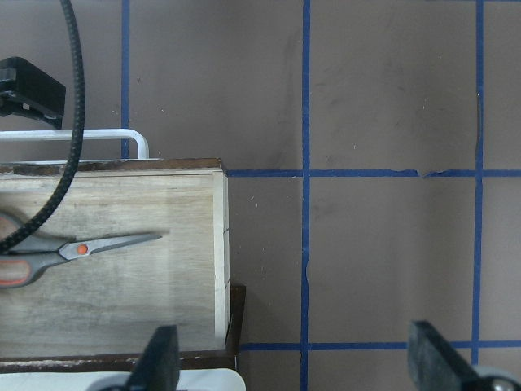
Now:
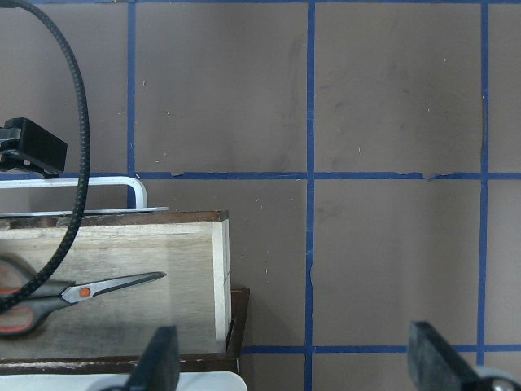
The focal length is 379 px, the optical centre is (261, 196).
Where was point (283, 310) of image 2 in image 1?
[279, 308]
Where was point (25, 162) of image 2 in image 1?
moved
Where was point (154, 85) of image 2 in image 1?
[148, 82]
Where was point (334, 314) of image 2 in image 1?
[330, 311]
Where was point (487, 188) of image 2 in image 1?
[482, 185]
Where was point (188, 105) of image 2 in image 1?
[183, 102]
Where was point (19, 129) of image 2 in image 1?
moved
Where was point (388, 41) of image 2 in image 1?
[384, 39]
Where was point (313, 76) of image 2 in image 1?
[308, 73]
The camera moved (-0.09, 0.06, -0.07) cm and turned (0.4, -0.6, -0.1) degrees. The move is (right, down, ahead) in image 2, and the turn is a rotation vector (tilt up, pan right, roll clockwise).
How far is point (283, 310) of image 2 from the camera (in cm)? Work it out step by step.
Same point in image 1: (279, 308)
Lens distortion: small
Without the rotation = (279, 308) rotated by (-0.4, 0.6, 0.1) degrees = (283, 311)
Disparity in y = 311 - 310 = 1 px, too small to triangulate
Estimated depth ≈ 51.8 cm
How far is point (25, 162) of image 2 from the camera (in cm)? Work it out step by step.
Same point in image 1: it moved, so can't triangulate
Estimated depth ≈ 31.1 cm
